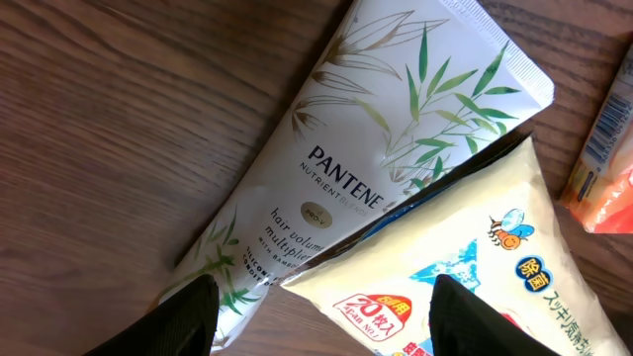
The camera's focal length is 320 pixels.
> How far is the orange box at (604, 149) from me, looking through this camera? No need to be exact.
0.12 m
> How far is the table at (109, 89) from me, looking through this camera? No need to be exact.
0.13 m
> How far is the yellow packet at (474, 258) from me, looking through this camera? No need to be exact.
0.14 m
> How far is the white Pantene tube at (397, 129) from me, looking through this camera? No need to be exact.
0.11 m
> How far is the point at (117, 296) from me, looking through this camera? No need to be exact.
0.22 m
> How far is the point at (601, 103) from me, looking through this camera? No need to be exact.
0.13 m
